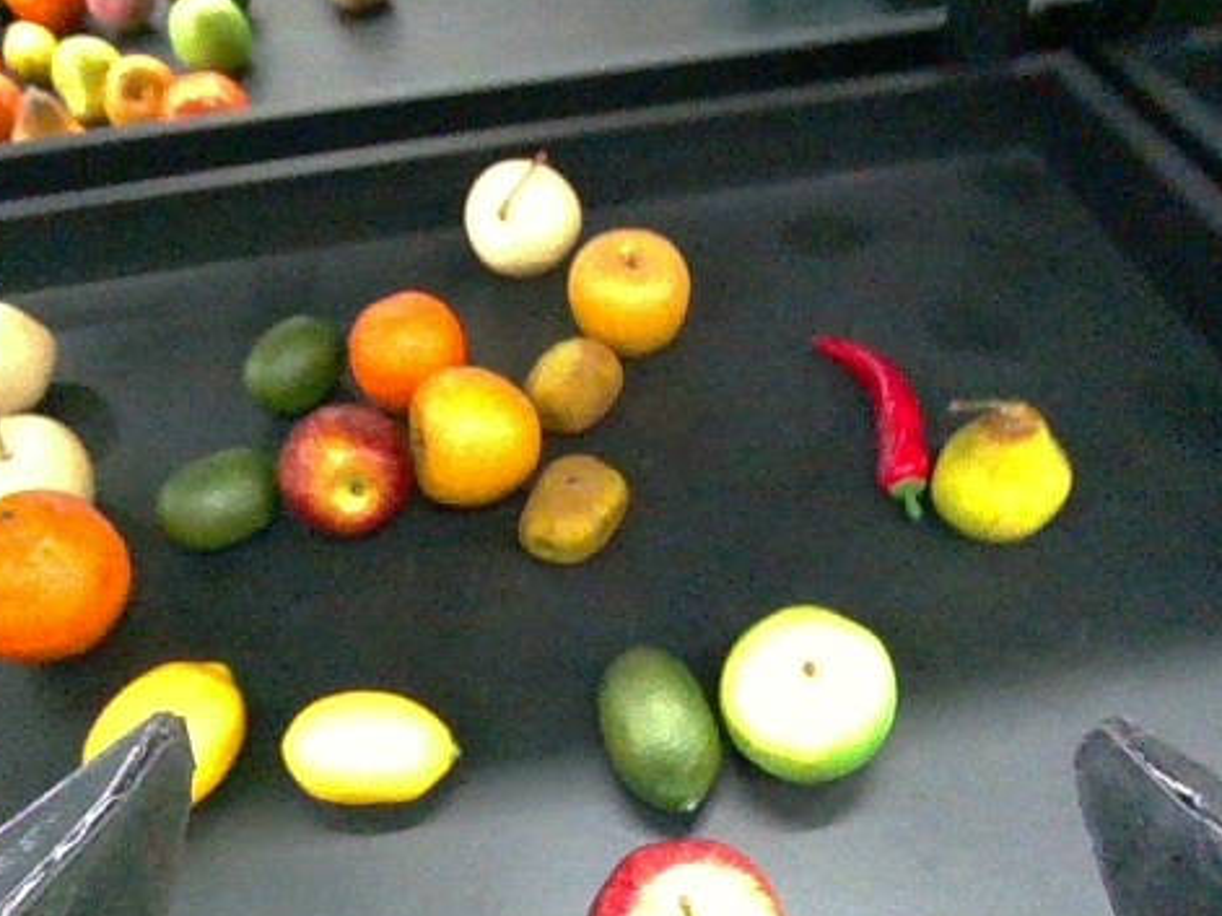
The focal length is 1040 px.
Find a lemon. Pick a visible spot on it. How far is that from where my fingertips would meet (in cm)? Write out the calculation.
Where the fingertips would meet: at (624, 755), depth ≈ 10.0 cm
Lemon: at (367, 748), depth ≈ 49.2 cm
Ahead = object depth - fingertip depth = 49.2 - 10.0 = 39.2 cm
Right of the fingertips ≈ -9.2 cm
Down from the fingertips ≈ 8.5 cm
Total distance = √(ahead² + right² + down²) = √(39.2² + (-9.2)² + 8.5²) = 41.2 cm
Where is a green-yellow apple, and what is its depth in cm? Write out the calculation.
Position in the image: (808, 696)
Opposite edges: (727, 655), (887, 735)
Apparent size = √((887 - 727)² + (735 - 655)²) = 179 px
True size ≈ 8.4 cm
Depth = focal length × true size / apparent size = 1040 × 8.4 / 179 = 48.8 cm
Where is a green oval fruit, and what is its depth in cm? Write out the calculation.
Position in the image: (660, 725)
Opposite edges: (625, 651), (694, 814)
Apparent size = √((694 - 625)² + (814 - 651)²) = 177 px
True size ≈ 8.8 cm
Depth = focal length × true size / apparent size = 1040 × 8.8 / 177 = 51.7 cm
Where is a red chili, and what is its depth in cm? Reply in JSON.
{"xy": [904, 432], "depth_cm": 63.6}
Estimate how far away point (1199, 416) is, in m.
0.661
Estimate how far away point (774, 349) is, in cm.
73.3
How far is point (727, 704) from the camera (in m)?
0.511
